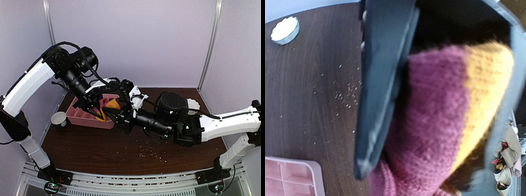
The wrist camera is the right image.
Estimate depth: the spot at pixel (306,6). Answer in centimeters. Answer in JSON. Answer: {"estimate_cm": 47.3}
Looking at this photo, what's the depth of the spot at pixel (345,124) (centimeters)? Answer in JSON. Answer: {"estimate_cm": 38.8}
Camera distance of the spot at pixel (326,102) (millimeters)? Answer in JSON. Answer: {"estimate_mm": 391}
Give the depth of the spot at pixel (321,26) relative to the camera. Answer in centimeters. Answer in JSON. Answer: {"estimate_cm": 45.5}
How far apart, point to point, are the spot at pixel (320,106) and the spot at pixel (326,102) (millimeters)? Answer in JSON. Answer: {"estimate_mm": 22}
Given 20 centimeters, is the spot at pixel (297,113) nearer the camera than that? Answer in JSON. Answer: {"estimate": false}
